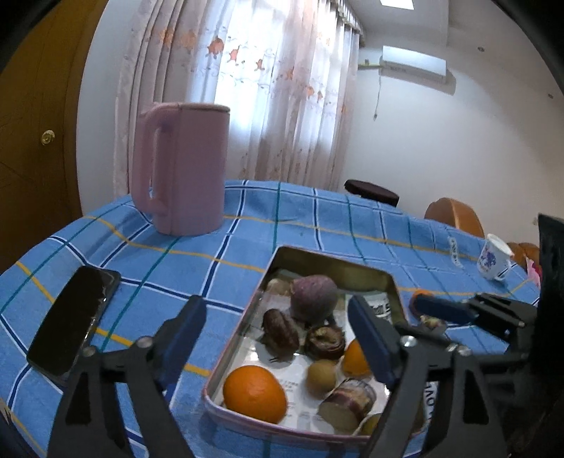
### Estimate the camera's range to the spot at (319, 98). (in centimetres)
157.3 centimetres.

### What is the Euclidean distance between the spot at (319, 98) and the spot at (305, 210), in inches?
66.0 inches.

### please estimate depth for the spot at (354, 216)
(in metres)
0.441 metres.

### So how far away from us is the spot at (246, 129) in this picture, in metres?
1.140 metres.

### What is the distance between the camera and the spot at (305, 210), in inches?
17.3 inches.

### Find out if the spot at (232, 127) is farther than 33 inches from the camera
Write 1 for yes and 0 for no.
1

